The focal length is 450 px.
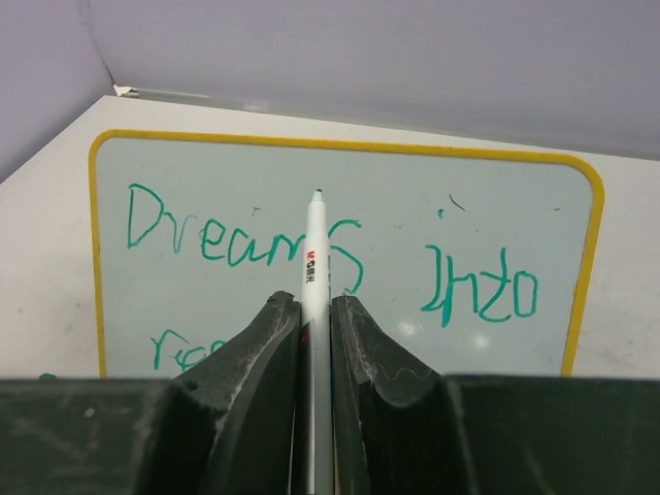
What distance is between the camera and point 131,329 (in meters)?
0.353

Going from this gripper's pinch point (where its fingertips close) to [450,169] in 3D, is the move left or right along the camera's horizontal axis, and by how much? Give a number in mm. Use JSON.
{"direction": "right", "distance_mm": 77}

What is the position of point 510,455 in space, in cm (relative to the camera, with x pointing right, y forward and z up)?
(1.2, 2.9, -1.4)

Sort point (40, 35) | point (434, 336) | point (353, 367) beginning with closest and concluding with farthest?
point (353, 367), point (434, 336), point (40, 35)

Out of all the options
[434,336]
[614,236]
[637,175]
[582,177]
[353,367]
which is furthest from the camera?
[637,175]

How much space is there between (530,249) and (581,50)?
454 mm

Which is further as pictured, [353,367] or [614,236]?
[614,236]

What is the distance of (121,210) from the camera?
13.16 inches

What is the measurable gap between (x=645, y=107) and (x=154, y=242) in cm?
65.0

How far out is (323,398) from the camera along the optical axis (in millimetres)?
113

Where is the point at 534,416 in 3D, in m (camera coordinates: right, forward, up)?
(0.014, 0.031, -0.012)

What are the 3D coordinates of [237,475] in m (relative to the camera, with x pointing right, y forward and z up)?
(-0.011, 0.054, -0.028)

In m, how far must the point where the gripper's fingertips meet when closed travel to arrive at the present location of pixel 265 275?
0.171

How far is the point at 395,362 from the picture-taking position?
0.281ft

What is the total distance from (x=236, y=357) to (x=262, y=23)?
71.3 centimetres

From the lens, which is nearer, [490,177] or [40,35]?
[490,177]

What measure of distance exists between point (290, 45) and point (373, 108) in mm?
166

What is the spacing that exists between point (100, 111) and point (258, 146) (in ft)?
2.217

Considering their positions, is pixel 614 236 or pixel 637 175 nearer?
pixel 614 236

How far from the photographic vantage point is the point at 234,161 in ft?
0.999

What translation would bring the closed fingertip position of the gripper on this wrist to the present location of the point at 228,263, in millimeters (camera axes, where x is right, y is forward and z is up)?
(-68, 171, 7)

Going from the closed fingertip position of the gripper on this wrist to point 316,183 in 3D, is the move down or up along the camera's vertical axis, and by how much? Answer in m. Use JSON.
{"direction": "up", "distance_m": 0.060}

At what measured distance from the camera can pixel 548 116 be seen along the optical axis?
0.658 m

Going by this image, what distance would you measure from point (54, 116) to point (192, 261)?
63.7 centimetres

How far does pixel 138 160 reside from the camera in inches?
12.70

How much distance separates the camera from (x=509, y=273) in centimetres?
27.4

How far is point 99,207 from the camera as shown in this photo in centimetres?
33.8
